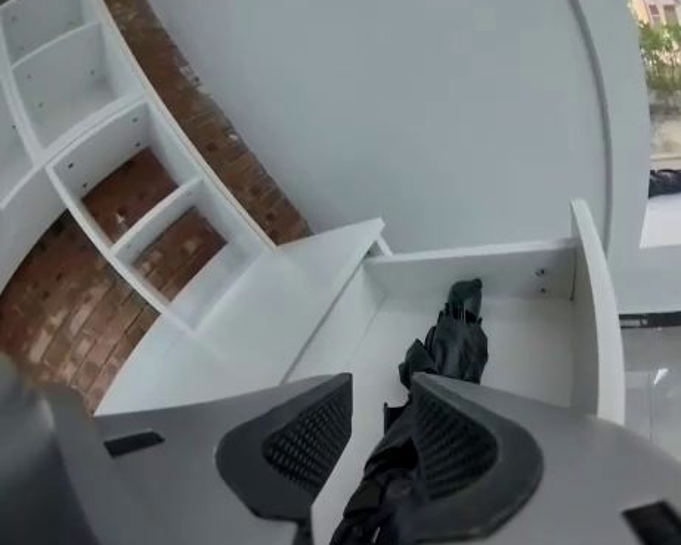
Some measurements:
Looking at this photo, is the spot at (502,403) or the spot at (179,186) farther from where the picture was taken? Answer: the spot at (179,186)
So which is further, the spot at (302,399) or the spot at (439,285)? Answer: the spot at (439,285)
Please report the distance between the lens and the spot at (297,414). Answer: 73 mm
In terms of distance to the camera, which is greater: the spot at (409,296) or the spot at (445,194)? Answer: the spot at (445,194)
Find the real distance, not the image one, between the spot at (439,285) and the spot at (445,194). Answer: 390 mm
